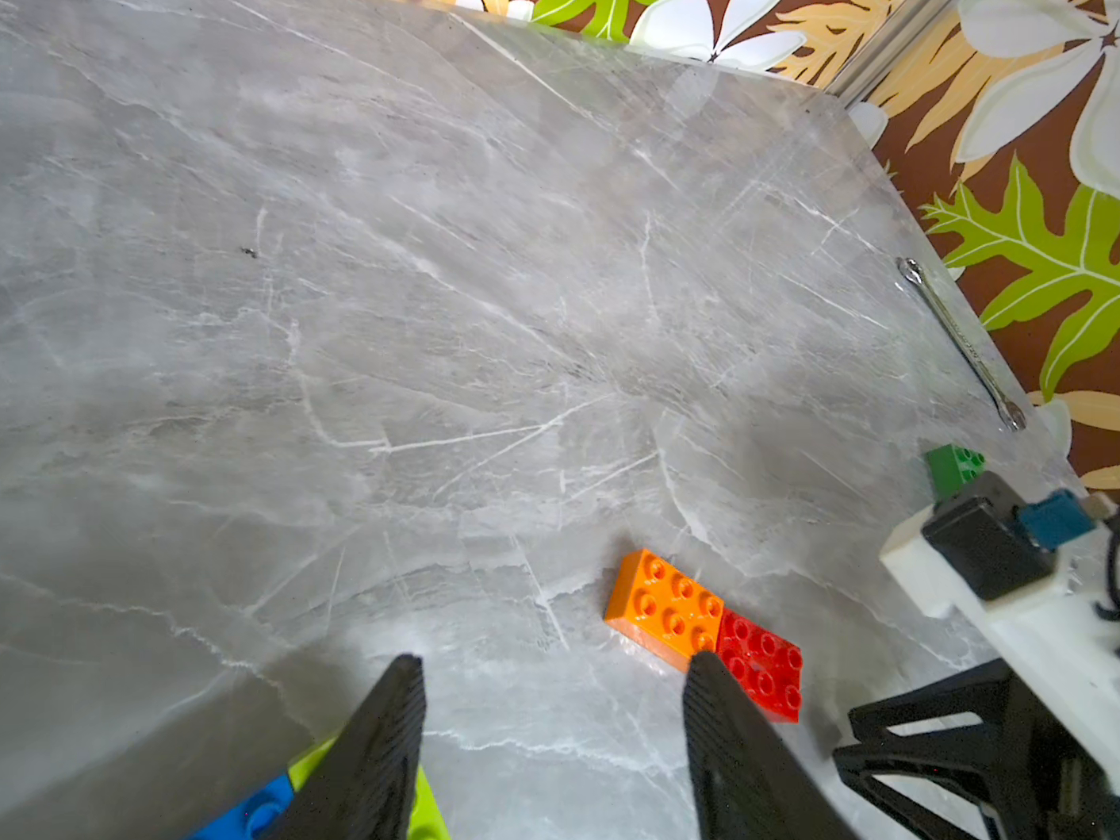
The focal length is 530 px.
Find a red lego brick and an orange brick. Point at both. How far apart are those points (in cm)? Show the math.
Red lego brick: at (761, 657), depth ≈ 25.1 cm
Orange brick: at (665, 611), depth ≈ 24.1 cm
Offset in the image plane ≈ 5.3 cm
Depth offset = 25.1 − 24.1 = 1.0 cm
Straight-line distance = √(offset in the image plane² + depth offset²) = √(5.3² + 1.0²) = 5.4 cm
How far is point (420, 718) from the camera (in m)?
0.098
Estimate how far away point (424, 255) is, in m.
0.290
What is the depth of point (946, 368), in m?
0.483
